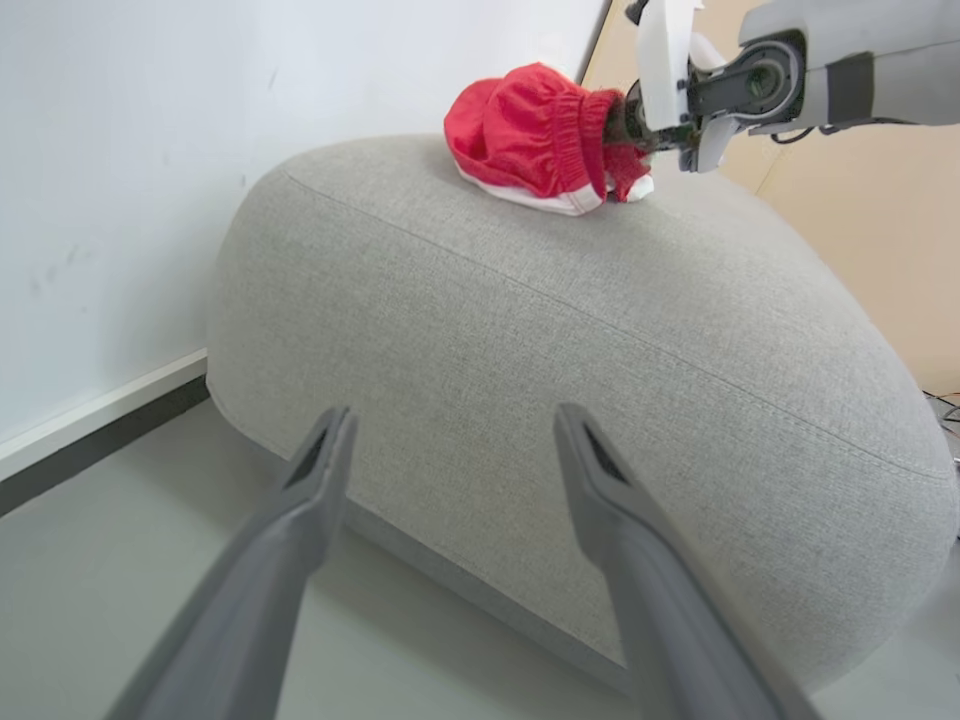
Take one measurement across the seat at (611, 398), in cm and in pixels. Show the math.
Physical size ~ 50.8 cm
Endpoints: (258, 182), (927, 591)
Size in pixels = sqrt((927 - 258)**2 + (591 - 182)**2) = 784 px
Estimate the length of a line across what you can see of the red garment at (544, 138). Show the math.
Physical size ~ 15.1 cm
Endpoints: (452, 106), (644, 174)
Size in pixels = sqrt((644 - 452)**2 + (174 - 106)**2) = 204 px
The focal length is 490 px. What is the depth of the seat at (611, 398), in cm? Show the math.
Depth = focal length * physical size / size in pixels = 490 * 50.8 / 784 = 31.8 cm
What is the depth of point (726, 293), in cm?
31.9
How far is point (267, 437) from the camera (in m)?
0.41
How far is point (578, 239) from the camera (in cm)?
33.3
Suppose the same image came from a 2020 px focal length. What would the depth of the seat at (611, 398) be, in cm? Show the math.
Depth = focal length * physical size / size in pixels = 2020 * 50.8 / 784 = 130.9 cm
